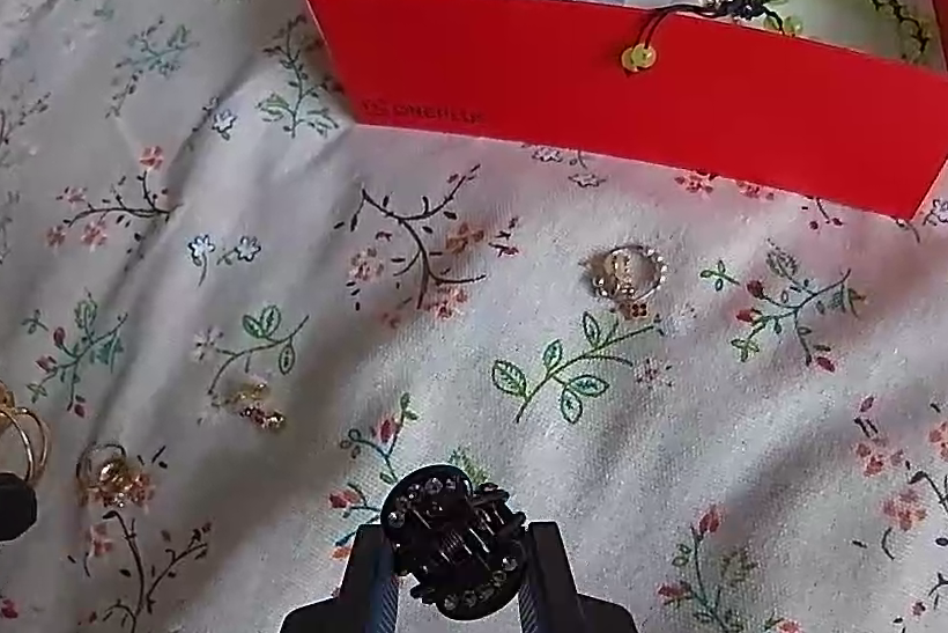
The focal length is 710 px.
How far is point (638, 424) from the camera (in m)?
0.17
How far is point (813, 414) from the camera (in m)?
0.16
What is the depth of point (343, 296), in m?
0.20
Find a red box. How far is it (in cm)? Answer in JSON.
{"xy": [645, 105], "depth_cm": 17.7}
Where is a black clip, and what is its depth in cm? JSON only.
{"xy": [451, 538], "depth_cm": 11.3}
